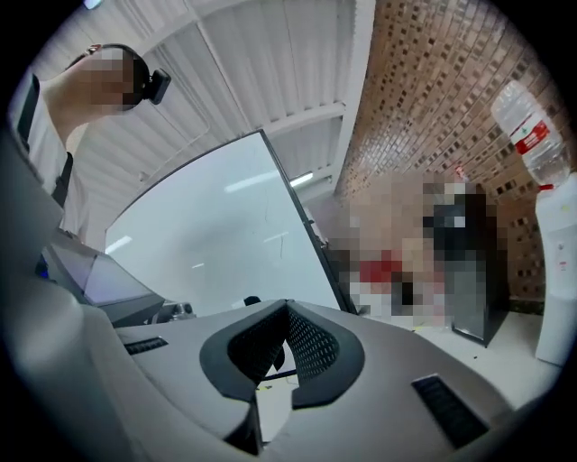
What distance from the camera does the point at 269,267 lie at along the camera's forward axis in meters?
0.428

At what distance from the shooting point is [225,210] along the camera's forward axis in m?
0.494

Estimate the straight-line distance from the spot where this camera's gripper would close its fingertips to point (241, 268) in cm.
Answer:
36.7

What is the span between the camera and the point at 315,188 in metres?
3.838

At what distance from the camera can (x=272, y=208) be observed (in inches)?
18.82

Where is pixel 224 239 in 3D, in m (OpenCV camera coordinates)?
(-0.220, 0.043, 0.465)

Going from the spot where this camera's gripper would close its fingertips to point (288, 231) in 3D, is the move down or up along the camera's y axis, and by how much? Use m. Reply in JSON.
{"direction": "up", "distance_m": 0.041}

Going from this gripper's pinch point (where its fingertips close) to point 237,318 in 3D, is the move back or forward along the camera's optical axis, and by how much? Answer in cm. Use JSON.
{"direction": "back", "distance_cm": 3.1}

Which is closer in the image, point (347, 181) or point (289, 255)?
point (289, 255)

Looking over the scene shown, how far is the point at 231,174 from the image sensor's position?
1.758 ft

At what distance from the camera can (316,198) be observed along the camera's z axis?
3.933 metres

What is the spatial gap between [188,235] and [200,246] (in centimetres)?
8.0

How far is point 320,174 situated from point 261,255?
3485 millimetres

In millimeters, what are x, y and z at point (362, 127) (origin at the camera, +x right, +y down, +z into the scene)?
(1112, -1450, 1552)

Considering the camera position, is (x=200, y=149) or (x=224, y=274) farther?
(x=200, y=149)

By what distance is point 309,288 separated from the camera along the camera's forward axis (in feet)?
1.317

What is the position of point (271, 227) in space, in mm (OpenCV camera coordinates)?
(-49, 0, 461)

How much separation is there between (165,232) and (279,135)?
7.406ft

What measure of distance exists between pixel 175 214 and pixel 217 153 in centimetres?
35.1

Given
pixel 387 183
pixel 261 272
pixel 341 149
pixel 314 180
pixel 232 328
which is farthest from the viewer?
pixel 314 180

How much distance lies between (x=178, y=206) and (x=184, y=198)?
0.045 metres

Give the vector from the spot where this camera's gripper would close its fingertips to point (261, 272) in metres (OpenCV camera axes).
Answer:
(-0.074, 0.094, 0.318)

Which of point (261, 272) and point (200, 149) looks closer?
point (261, 272)

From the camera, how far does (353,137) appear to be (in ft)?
6.184

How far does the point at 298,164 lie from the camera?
2.973 m

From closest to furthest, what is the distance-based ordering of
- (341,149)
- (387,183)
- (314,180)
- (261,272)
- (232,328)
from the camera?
(232,328) → (261,272) → (387,183) → (341,149) → (314,180)

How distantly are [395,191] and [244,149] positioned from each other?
188.3 centimetres
